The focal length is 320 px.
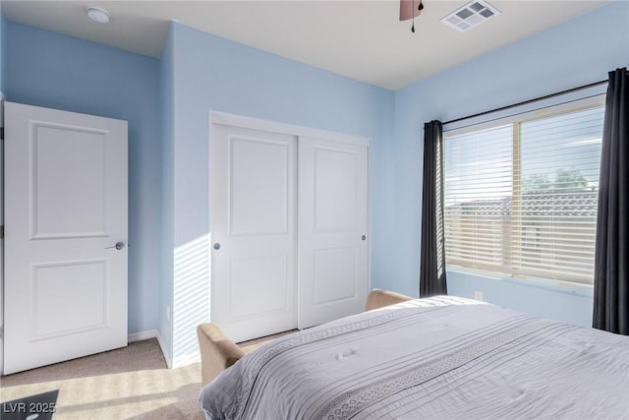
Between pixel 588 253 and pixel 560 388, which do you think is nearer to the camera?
pixel 560 388

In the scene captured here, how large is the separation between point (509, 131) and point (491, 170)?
1.22 ft

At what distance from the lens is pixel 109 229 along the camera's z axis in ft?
8.91

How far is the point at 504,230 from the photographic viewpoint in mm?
2902

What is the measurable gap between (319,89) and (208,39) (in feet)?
3.76

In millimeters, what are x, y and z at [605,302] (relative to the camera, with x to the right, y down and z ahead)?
(1938, 614, 2105)

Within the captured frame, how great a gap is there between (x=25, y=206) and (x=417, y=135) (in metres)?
3.64

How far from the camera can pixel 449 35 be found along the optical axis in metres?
2.65

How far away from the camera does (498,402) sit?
0.94 m

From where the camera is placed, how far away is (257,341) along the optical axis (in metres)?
2.94

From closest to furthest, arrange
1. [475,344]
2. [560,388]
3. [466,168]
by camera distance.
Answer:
1. [560,388]
2. [475,344]
3. [466,168]

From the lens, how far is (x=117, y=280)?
9.02ft

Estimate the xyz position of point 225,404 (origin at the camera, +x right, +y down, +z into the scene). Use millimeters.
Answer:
(-346, 758, 1232)

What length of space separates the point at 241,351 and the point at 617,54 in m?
3.07

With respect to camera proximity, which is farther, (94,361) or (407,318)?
(94,361)

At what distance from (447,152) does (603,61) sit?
137 centimetres

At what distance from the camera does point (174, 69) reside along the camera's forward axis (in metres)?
2.46

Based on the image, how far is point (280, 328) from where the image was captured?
314 cm

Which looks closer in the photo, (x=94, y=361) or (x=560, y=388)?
(x=560, y=388)

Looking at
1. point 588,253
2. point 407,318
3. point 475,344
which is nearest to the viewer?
point 475,344

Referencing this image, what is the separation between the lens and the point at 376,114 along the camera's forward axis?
147 inches

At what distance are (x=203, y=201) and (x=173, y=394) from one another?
139 cm

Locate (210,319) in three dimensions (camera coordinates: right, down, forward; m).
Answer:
(-0.88, 0.93, 2.70)
